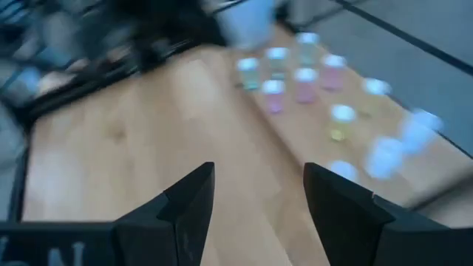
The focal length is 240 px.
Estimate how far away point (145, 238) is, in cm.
4.2
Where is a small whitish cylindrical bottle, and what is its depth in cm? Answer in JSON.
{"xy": [344, 114], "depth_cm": 33.3}
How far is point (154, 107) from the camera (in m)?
0.572
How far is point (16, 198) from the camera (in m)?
0.491
